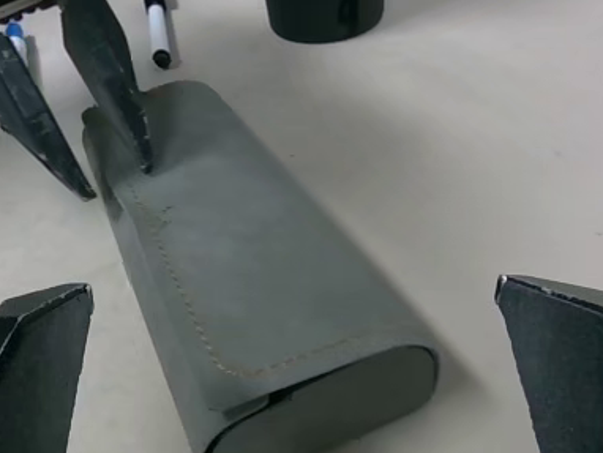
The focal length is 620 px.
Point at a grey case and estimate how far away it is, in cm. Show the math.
Location: (248, 284)
Opposite edges: (141, 309), (344, 235)
Span in pixels = sqrt((344 - 141)^2 + (309 - 235)^2) = 216 px
Actual span: about 5.2 cm
Depth = focal length * actual span / span in pixels = 620 * 5.2 / 216 = 14.9 cm
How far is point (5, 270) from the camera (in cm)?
20.5
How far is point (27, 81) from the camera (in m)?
0.181
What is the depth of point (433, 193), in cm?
19.7
